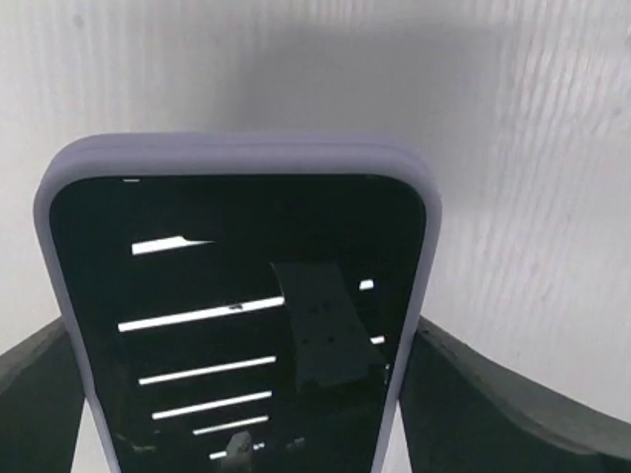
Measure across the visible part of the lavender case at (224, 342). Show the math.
Actual span: about 7.3 cm
Edge pixels: (69, 337), (410, 349)
Apparent span = sqrt((410 - 69)^2 + (349 - 337)^2) = 341 px
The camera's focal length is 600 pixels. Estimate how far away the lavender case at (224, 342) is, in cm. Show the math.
Distance from the camera = focal length * actual span / apparent span = 600 * 7.3 / 341 = 12.8 cm
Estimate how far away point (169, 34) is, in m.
0.193
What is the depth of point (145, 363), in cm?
13.4
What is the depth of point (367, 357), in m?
0.132
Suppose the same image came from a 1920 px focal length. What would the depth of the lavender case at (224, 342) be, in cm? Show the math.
Distance from the camera = focal length * actual span / apparent span = 1920 * 7.3 / 341 = 41.1 cm
